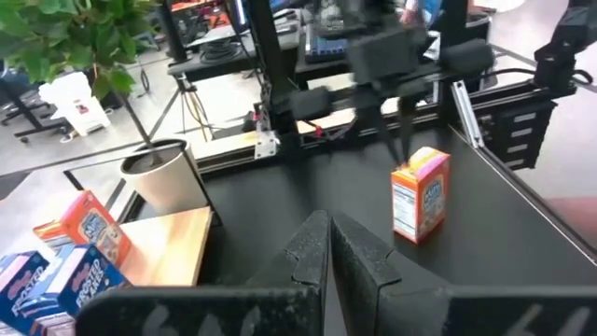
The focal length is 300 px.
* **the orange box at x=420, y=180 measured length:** 5 inches
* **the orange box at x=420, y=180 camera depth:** 15 inches
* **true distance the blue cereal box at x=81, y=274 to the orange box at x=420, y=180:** 16 inches
